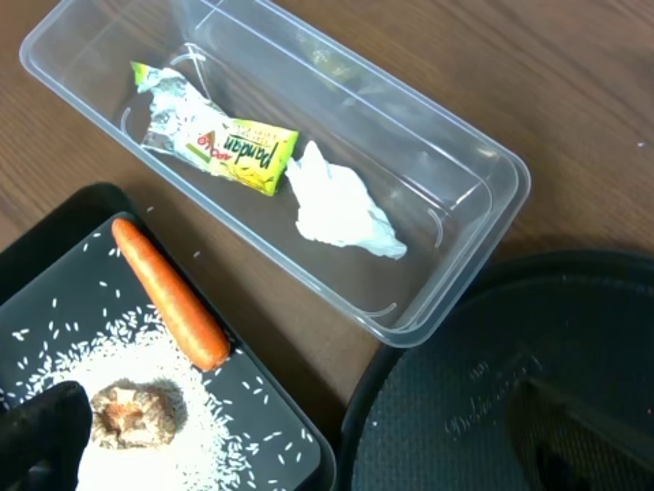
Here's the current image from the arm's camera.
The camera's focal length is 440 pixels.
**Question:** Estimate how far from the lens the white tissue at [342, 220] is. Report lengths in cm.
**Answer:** 31.4 cm.

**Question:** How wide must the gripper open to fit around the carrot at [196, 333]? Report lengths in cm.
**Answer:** 2.6 cm.

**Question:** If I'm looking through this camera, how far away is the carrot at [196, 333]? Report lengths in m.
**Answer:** 0.309 m.

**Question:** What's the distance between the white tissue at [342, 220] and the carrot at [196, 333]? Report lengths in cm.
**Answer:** 12.9 cm.

